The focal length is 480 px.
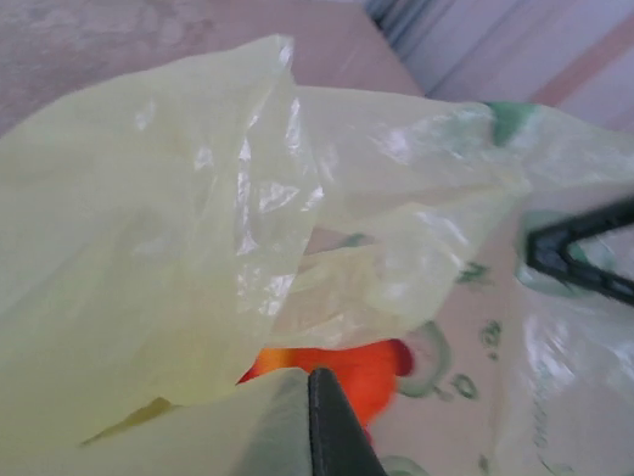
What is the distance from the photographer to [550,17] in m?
0.575

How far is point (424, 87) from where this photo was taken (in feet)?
2.373

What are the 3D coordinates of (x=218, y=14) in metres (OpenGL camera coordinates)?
(-0.110, 0.250, -0.520)

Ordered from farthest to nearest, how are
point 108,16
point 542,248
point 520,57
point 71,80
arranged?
point 520,57 > point 108,16 > point 71,80 > point 542,248

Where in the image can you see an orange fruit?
(342, 375)

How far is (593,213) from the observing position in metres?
0.196

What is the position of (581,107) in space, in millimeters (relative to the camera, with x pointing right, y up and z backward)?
(322, 159, -580)

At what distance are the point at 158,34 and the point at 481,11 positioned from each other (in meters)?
0.426

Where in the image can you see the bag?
(136, 245)

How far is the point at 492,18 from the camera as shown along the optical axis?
623 millimetres

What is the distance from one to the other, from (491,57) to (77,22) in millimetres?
507

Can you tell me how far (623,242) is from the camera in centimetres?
20.0

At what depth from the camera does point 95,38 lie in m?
0.417

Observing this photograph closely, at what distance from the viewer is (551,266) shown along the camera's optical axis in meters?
0.199

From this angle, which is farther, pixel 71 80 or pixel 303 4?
pixel 303 4

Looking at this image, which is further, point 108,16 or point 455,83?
point 455,83

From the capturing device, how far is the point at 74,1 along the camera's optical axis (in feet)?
1.392

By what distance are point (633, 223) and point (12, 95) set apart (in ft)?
1.333

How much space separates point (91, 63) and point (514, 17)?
1.670ft
